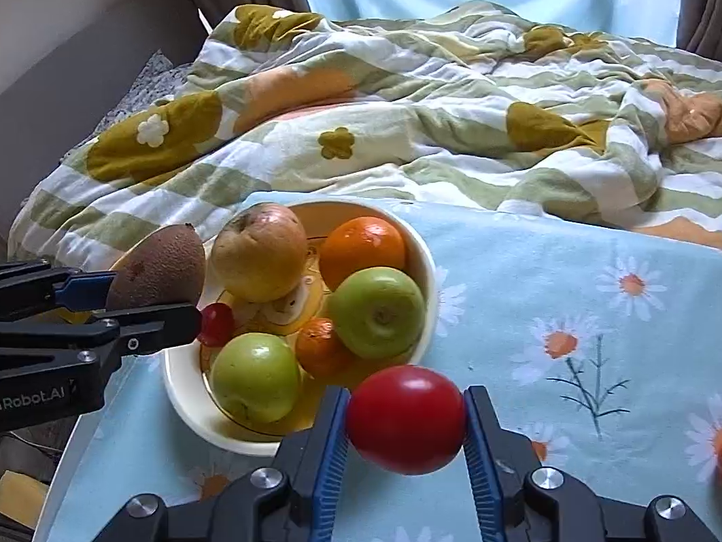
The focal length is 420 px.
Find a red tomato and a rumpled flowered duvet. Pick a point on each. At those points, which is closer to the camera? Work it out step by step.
Red tomato: pixel (405, 419), depth: about 10.2 cm
Rumpled flowered duvet: pixel (470, 130), depth: about 66.3 cm
Compare the depths: 10.2 < 66.3
Closer to the camera: red tomato
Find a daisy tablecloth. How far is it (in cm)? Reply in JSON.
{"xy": [640, 347], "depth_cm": 24.1}
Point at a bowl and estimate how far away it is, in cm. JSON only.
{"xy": [184, 402], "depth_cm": 23.7}
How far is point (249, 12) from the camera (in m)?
0.872
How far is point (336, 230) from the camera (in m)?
0.273
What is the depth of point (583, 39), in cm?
87.3
